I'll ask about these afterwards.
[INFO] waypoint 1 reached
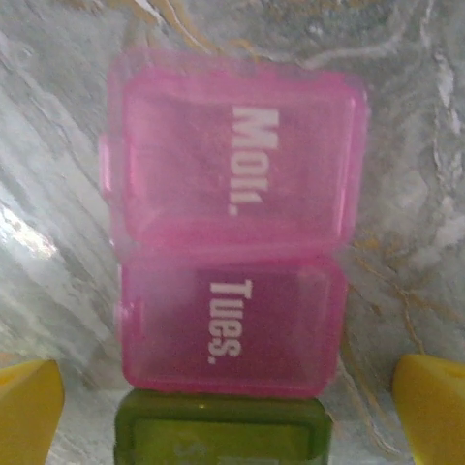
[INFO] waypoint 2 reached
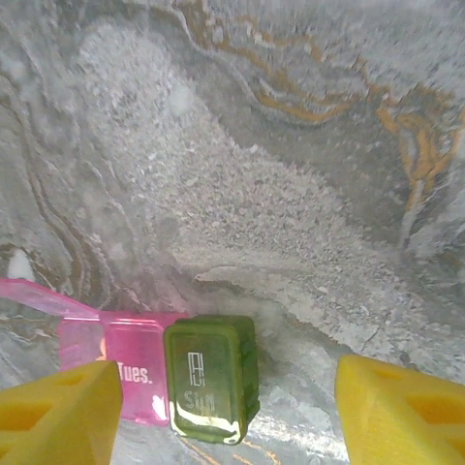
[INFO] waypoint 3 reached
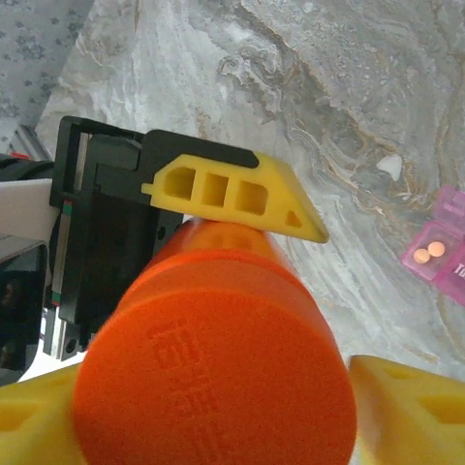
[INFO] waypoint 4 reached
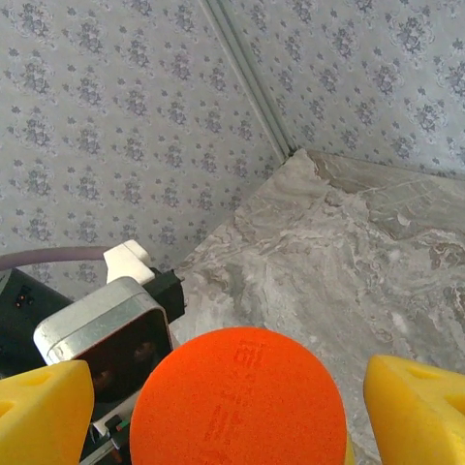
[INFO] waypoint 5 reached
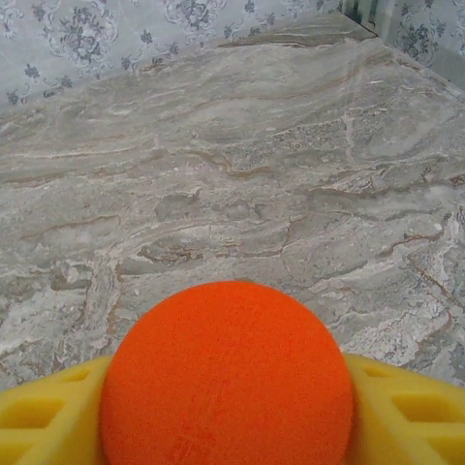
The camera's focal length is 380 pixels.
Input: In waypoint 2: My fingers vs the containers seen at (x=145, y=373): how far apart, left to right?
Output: 3.0 cm to the left, roughly.
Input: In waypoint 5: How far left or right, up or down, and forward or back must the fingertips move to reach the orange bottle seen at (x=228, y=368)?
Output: You'd move 0.0 cm to the left, 1.5 cm up and 1.3 cm back.
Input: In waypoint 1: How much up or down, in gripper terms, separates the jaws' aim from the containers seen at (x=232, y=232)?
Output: Should be 4.0 cm up.
